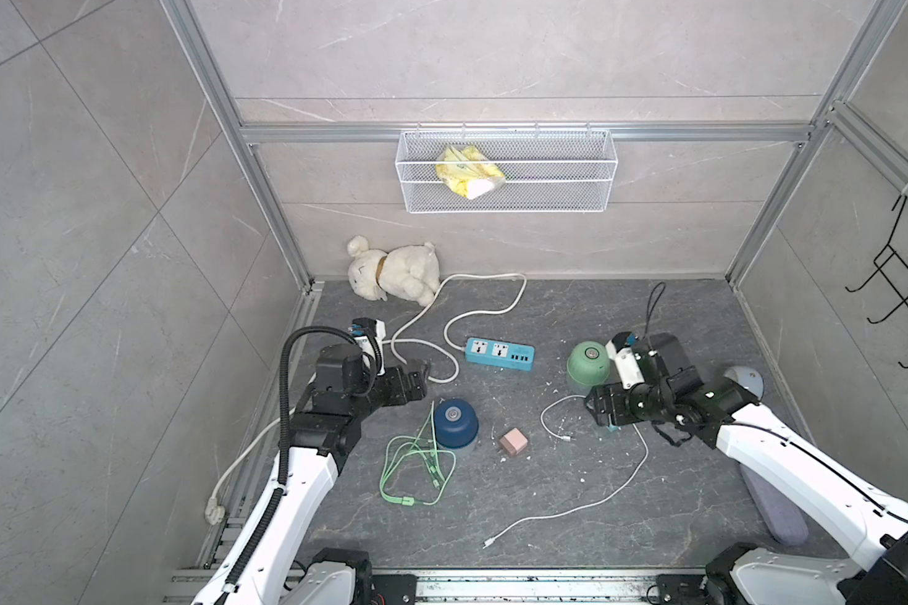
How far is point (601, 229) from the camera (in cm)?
114.7
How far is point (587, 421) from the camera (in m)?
0.965
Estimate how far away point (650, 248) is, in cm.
119.9
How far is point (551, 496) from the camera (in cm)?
86.4
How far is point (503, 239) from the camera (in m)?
1.174
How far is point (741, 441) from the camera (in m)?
0.522
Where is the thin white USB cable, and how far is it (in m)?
(637, 430), 0.946 m
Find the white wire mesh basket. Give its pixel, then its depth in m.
(543, 165), 0.928 m
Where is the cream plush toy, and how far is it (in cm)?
(416, 279), 110.7 cm
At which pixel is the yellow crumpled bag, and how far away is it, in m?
(467, 170), 0.865 m
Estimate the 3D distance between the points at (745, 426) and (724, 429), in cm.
3.1
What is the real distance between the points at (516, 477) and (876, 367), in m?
0.701
